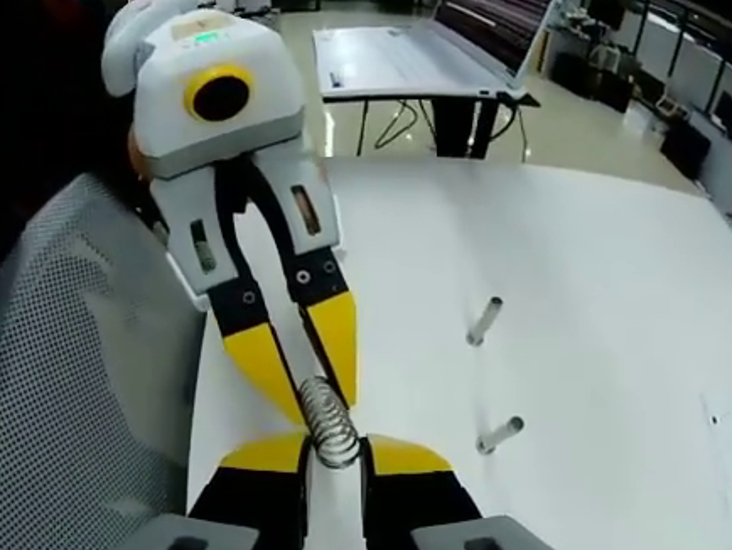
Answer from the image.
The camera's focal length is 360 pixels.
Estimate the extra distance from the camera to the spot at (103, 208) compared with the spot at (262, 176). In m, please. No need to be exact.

0.06 m

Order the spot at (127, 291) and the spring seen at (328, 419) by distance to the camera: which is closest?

The spring seen at (328, 419)

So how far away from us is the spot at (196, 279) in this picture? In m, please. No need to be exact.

0.14 m

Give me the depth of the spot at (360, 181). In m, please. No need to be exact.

0.48 m

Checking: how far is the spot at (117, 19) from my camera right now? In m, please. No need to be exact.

0.10 m

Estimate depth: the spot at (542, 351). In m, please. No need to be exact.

0.32 m

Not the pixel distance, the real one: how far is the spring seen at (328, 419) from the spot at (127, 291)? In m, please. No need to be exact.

0.22 m

